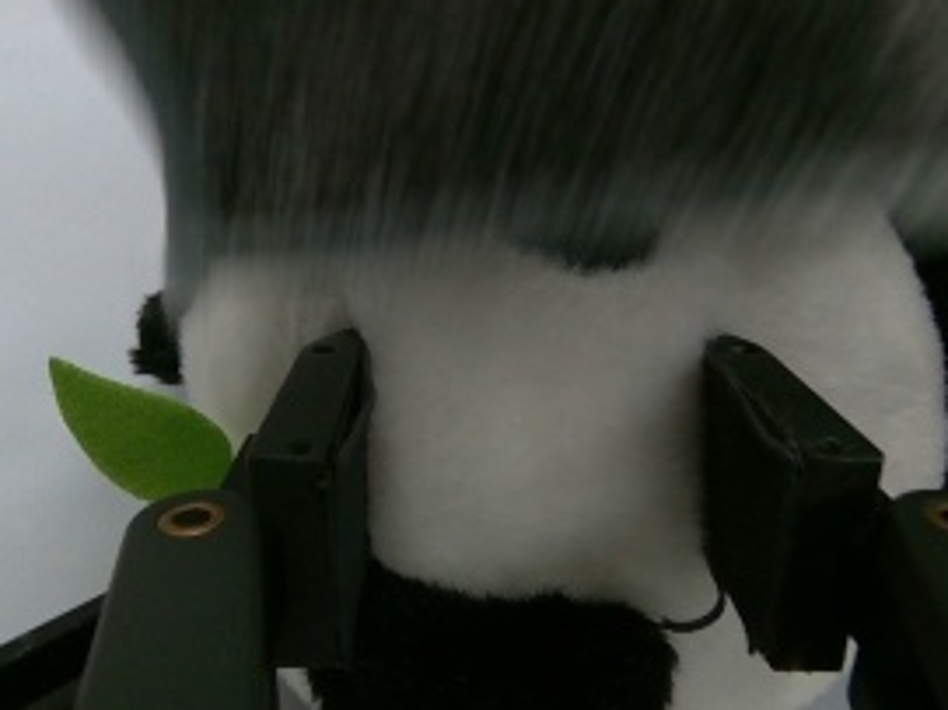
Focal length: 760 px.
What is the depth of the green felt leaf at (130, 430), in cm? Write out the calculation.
True span ≈ 1.6 cm
Endpoints: (106, 478), (149, 394)
Span in pixels = √((149 - 106)² + (478 - 394)²) = 94 px
Depth = focal length · true span / span in pixels = 760 · 1.6 / 94 = 12.9 cm
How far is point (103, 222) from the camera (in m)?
0.21
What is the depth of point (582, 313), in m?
0.09
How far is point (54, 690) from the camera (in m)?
0.06
